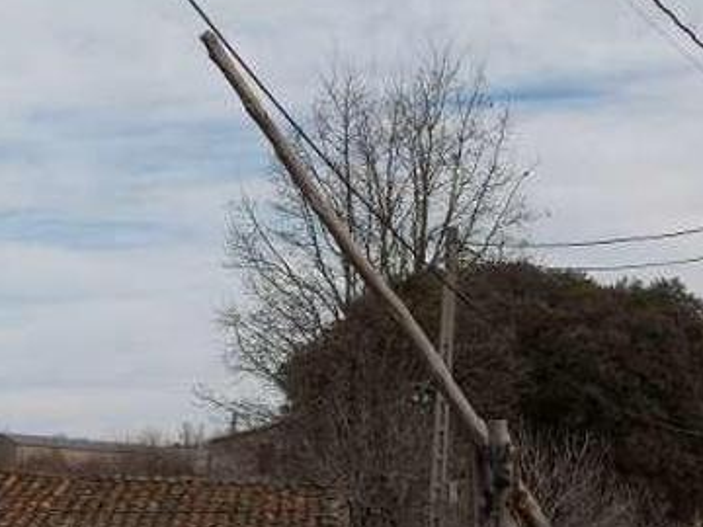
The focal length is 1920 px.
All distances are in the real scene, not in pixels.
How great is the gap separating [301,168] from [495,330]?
27.3 metres

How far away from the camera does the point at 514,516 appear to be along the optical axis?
34.8 ft

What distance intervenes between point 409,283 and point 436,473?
38.8 feet

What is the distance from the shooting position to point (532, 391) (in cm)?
3843

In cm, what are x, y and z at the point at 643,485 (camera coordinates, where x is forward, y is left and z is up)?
(3877, -591, -449)

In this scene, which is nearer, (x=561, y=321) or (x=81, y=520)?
(x=81, y=520)

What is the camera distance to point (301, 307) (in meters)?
35.8

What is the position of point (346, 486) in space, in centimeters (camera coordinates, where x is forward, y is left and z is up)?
(3025, 8, -353)

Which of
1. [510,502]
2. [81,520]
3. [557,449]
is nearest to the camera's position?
[510,502]

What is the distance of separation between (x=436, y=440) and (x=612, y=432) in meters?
17.4

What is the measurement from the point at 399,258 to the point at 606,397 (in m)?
6.95

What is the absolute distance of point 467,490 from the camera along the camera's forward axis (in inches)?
1080

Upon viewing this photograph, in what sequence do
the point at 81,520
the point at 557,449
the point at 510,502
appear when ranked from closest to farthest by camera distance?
the point at 510,502, the point at 81,520, the point at 557,449

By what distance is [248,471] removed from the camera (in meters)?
40.0

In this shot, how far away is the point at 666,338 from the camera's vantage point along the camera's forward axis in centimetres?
4047

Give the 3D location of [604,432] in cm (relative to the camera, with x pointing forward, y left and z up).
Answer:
(3883, -513, -342)

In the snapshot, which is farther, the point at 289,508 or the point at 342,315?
the point at 342,315

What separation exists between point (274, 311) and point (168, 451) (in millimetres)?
20926

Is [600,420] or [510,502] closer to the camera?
[510,502]

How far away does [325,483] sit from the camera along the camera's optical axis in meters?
30.5

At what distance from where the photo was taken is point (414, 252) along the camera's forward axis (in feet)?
110

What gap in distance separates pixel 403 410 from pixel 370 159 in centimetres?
570

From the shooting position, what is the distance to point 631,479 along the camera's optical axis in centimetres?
3880
